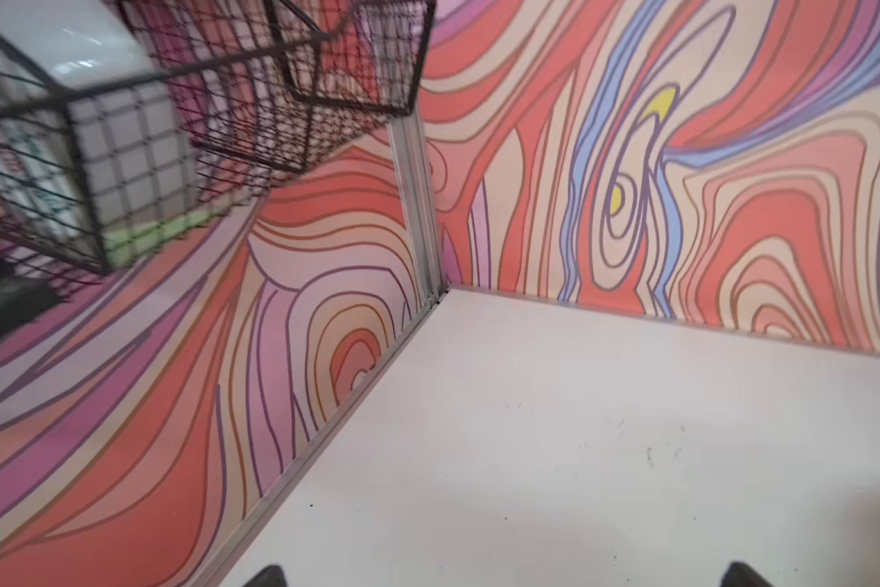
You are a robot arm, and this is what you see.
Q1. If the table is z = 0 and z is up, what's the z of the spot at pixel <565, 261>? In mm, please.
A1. It's 43 mm up.

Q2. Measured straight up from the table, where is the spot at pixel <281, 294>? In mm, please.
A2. It's 116 mm up.

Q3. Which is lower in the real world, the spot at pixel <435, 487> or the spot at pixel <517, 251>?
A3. It's the spot at pixel <435, 487>.

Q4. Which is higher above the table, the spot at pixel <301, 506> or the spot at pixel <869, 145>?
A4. The spot at pixel <869, 145> is higher.

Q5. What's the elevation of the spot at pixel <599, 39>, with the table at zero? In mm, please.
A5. Its height is 281 mm.

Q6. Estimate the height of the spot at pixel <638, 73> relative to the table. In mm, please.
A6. It's 252 mm up.

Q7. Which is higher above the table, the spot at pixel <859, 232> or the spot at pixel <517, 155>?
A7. It's the spot at pixel <517, 155>.

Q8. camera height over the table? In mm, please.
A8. It's 335 mm up.

